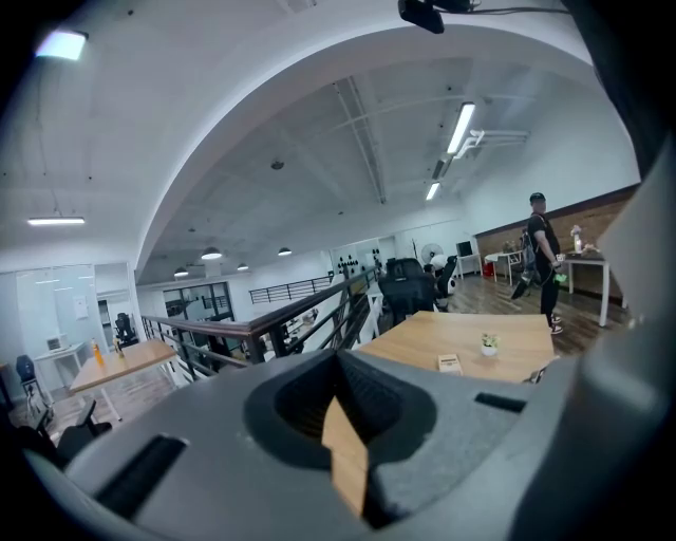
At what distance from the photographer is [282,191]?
373.9cm

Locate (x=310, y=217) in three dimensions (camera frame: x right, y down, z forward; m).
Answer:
(-0.870, -1.870, 5.419)

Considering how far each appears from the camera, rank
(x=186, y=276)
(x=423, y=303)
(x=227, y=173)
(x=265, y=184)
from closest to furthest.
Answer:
(x=423, y=303) → (x=227, y=173) → (x=265, y=184) → (x=186, y=276)

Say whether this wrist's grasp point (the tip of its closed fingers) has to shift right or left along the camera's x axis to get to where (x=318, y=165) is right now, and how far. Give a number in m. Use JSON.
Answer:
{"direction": "left", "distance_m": 0.356}

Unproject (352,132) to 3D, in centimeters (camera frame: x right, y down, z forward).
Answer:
(31.3, -243.7, 228.7)

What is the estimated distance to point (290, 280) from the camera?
537.5 centimetres

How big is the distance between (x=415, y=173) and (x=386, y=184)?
0.900 metres

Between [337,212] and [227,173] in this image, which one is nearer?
[227,173]

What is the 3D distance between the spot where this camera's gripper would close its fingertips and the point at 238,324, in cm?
72.6

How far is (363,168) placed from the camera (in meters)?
3.430

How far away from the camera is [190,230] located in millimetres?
3590

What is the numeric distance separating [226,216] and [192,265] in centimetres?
236.2

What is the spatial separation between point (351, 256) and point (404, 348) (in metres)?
4.582

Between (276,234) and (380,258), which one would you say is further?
(276,234)

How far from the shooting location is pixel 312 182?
3613 millimetres

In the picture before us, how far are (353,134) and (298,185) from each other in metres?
1.815

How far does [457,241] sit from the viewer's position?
4353mm

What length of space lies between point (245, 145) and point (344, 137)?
1746 millimetres

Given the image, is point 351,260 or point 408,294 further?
point 351,260

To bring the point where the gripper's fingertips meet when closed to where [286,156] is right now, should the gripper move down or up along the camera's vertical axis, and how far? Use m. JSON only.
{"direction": "up", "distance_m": 2.219}

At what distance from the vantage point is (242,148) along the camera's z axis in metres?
2.087

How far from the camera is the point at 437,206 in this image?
450.8cm

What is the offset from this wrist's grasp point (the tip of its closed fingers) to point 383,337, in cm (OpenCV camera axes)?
(26.6, 32.4, 71.3)

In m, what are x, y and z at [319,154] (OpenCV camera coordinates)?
(-0.301, -2.305, 2.760)

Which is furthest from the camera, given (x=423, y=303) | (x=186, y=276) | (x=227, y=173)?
(x=186, y=276)

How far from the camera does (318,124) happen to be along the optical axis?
6.584 feet

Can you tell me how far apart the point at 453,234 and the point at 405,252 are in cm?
177.1
